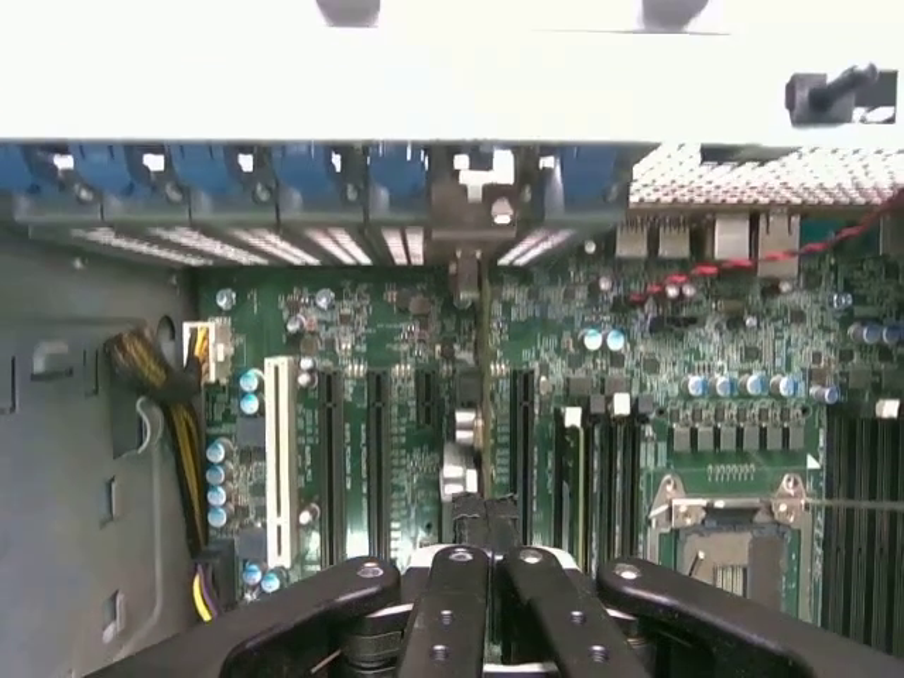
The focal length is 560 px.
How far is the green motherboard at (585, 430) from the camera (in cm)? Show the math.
Actual size ≈ 27.3 cm
Edges: (206, 430), (827, 430)
Size in the image = 827 - 206 = 621 px
Depth = focal length × actual size / size in the image = 560 × 27.3 / 621 = 24.6 cm
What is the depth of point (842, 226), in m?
0.234
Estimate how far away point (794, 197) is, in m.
0.193
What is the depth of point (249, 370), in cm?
23.4
